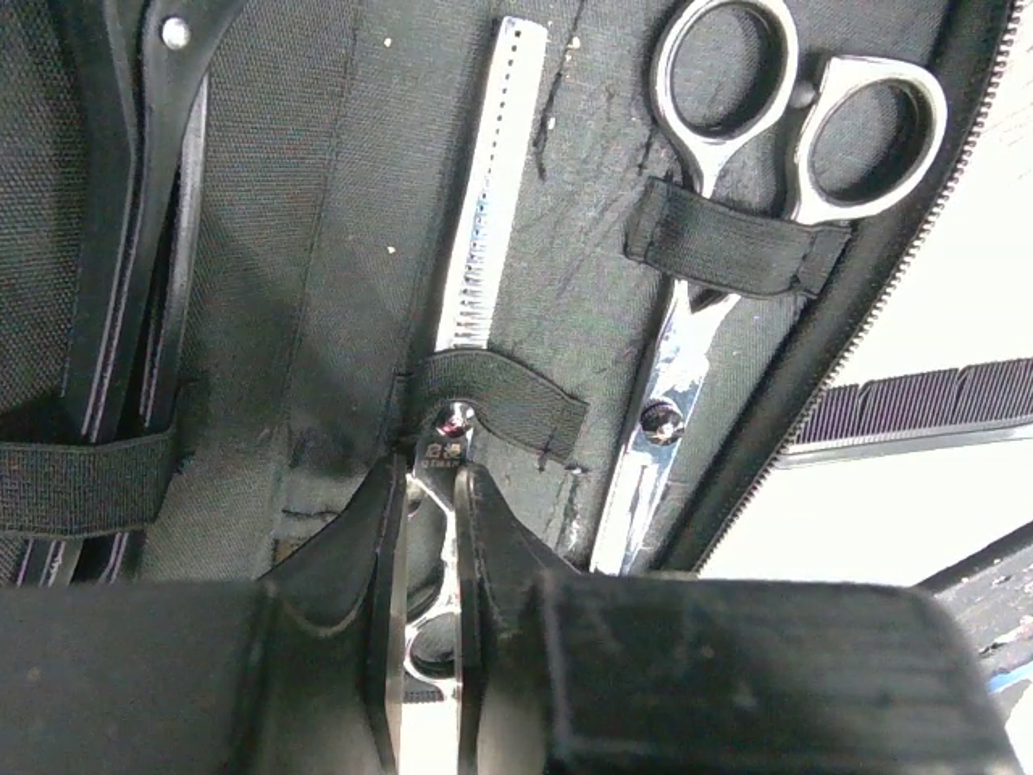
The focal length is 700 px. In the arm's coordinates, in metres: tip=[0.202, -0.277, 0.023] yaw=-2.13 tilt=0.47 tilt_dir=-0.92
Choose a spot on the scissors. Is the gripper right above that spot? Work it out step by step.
Scissors: pixel (673, 370)
Spot straight below the gripper: (424, 474)
Error right in the picture ≈ 0.054 m
Error up in the picture ≈ 0.021 m
Picture right, in the arm's axes = (cos(yaw), sin(yaw)) = (cos(-2.13), sin(-2.13)) = (-0.531, -0.848)
Picture up, in the arm's axes = (-sin(yaw), cos(yaw)) = (0.848, -0.531)
Move = error right · picture right + error up · picture up = 0.054 · (-0.531, -0.848) + 0.021 · (0.848, -0.531) = (-0.011, -0.057) m
Target = tip + move = (0.202, -0.277) + (-0.011, -0.057) = (0.191, -0.334) m
Length of the move = √((-0.011)² + (-0.057)²) = 0.058 m
Lined up (within 0.02 m)? 0.058 ≥ 0.02, so no
